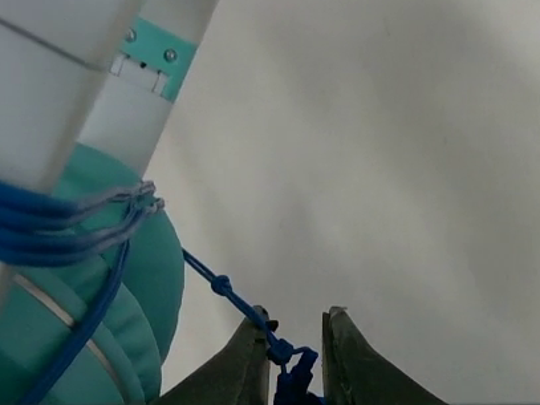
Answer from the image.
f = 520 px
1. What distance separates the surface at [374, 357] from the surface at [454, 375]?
162 millimetres
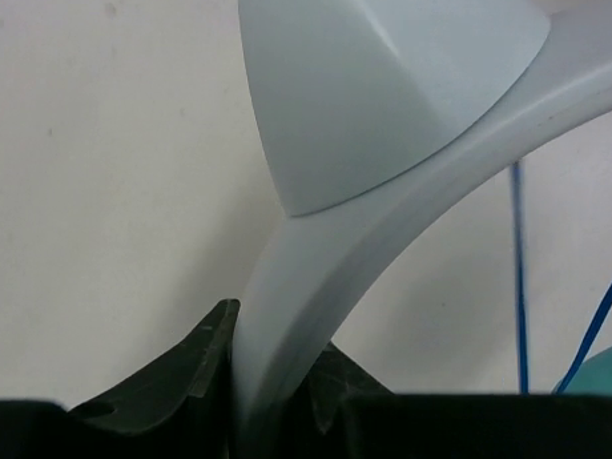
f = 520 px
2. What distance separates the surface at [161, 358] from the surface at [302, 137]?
50 millimetres
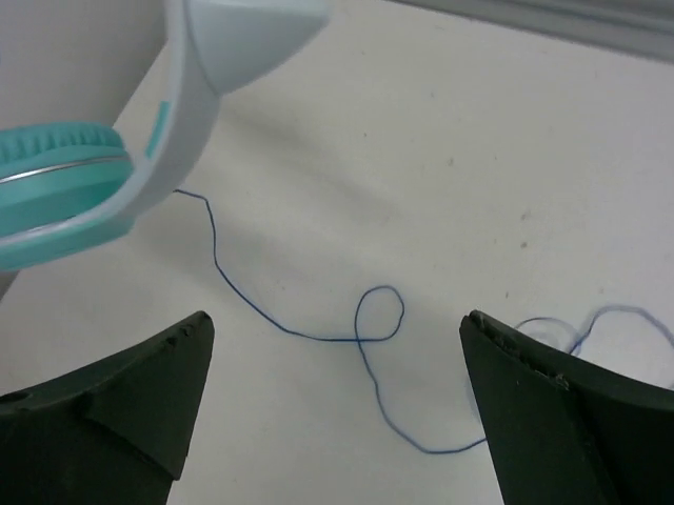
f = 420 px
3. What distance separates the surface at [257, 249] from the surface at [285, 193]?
70 millimetres
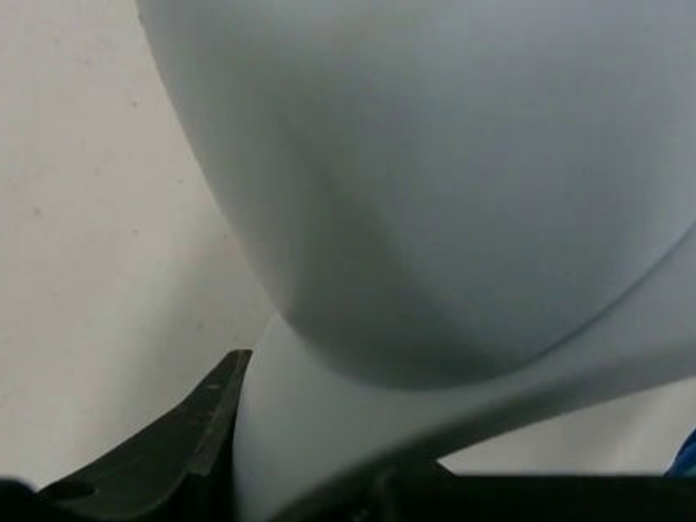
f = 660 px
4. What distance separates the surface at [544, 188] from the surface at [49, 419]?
305 millimetres
